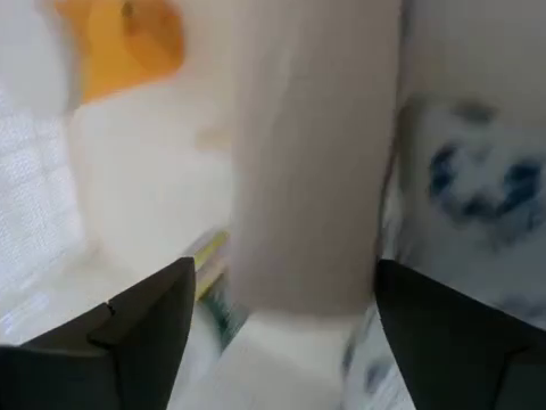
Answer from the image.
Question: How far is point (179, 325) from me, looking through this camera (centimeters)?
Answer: 7.3 cm

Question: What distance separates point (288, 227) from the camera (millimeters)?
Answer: 103 mm

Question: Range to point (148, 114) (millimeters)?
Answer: 191 mm

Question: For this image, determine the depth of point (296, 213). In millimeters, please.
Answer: 102 mm

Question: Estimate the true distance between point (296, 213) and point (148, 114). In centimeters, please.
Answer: 12.5 cm

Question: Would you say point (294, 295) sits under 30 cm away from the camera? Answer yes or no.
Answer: yes

